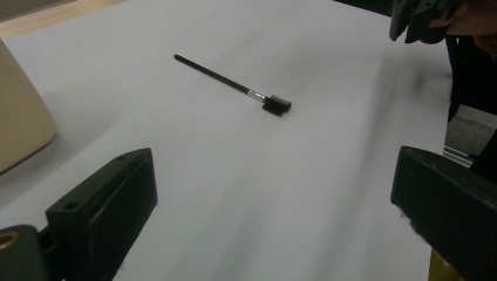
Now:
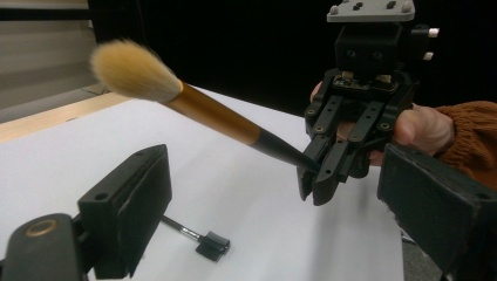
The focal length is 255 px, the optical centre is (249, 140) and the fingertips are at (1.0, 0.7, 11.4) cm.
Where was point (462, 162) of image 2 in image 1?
out of view
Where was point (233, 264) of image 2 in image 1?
[295, 121]
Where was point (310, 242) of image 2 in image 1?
[364, 111]
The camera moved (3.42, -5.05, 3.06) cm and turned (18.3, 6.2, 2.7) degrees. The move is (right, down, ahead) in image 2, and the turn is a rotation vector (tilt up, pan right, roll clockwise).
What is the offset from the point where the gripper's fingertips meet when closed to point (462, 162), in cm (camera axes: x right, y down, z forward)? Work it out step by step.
In image 1: out of view, so can't triangulate
Depth ≈ 25.6 cm
Right of the camera ≈ 21.7 cm
Down from the camera ≈ 2.2 cm
Offset = (right, down, depth) - fingertips = (21.7, 2.2, 25.6) - (1.0, 0.7, 11.4) = (20.7, 1.5, 14.2) cm
Between the fingers? no
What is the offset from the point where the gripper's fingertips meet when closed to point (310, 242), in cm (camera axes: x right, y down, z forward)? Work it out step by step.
In image 1: (364, 111)
Lens distortion: small
Without the rotation = (364, 111) rotated by (-18.3, -6.2, -2.7) degrees = (334, 188)
Disparity in y = 188 - 242 = -54 px
Pixels from centre = 188 - 140 = 48 px
Depth = (focal length · move down - pixels from centre · move ahead) / disparity = (255 · (-5.05) - 48 · 3.06) / (-54) = (-1287.75 - 146.88) / (-54) = -1434.63 / (-54) = 26.6 cm
Right of the camera = (x - centre x) · depth / focal length = (310 - 249) · 26.6 / 255 = 6.4 cm
Down from the camera = (y - centre y) · depth / focal length = (242 - 140) · 26.6 / 255 = 10.6 cm
Offset = (right, down, depth) - fingertips = (6.4, 10.6, 26.6) - (1.0, 0.7, 11.4) = (5.4, 9.9, 15.2) cm
Between the fingers? no
